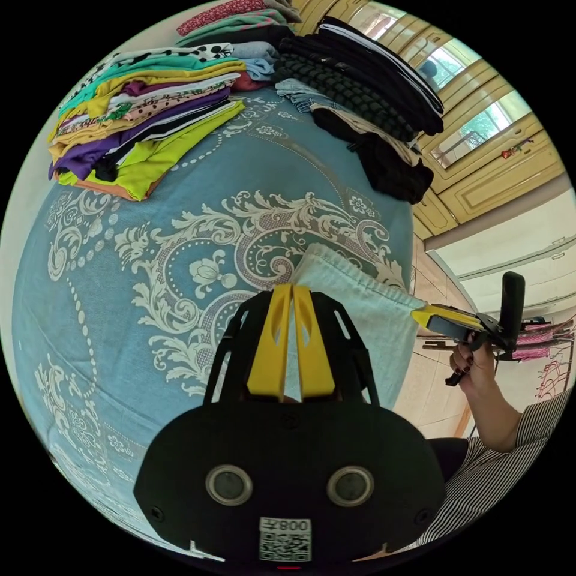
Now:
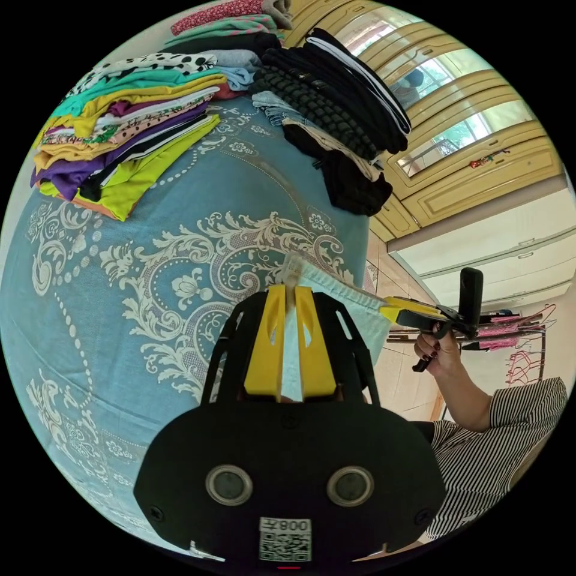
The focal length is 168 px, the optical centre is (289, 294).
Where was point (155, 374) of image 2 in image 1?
[163, 371]
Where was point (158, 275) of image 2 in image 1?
[175, 257]
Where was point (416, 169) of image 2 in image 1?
[448, 162]
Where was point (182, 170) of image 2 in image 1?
[206, 152]
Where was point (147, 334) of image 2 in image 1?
[158, 325]
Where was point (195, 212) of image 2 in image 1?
[220, 191]
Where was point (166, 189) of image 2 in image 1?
[189, 170]
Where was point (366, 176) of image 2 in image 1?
[405, 160]
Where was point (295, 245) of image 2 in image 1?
[335, 228]
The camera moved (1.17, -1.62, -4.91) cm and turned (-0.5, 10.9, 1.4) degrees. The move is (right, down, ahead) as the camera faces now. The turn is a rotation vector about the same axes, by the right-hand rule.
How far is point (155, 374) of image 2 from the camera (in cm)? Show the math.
In image 1: (163, 371)
Lens distortion: too large to triangulate
Depth ≈ 17.8 cm
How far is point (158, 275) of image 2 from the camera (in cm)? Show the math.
In image 1: (175, 257)
Lens distortion: too large to triangulate
Depth ≈ 20.2 cm
